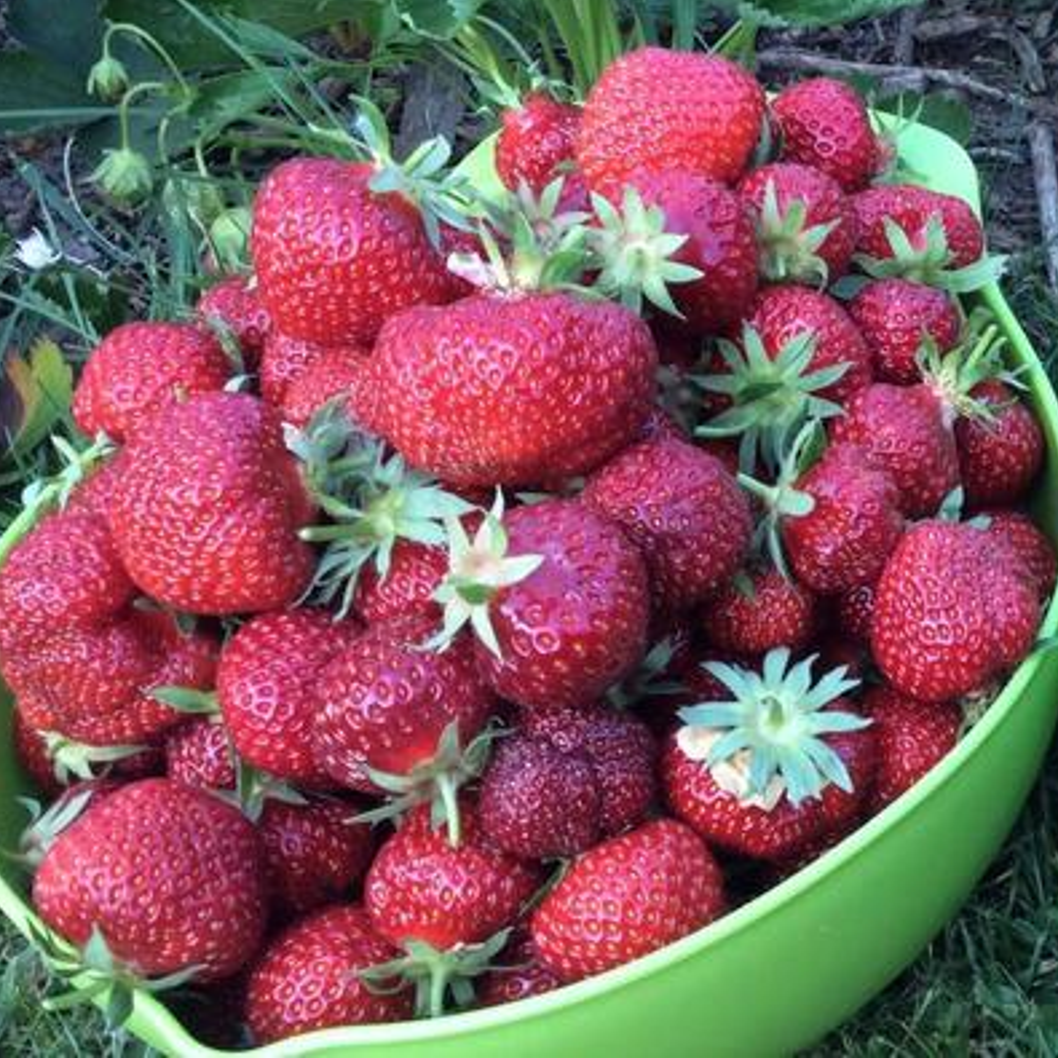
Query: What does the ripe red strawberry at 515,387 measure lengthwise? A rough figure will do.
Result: Probably 53 millimetres.
